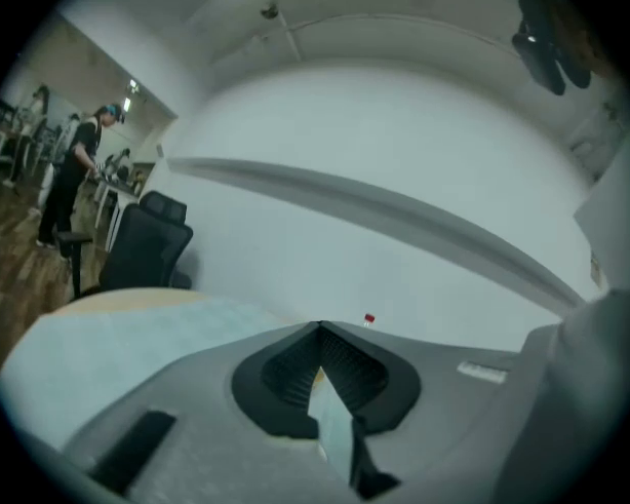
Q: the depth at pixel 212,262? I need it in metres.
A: 1.039
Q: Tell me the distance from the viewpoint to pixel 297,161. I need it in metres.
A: 0.791
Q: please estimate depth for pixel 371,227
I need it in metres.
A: 0.800
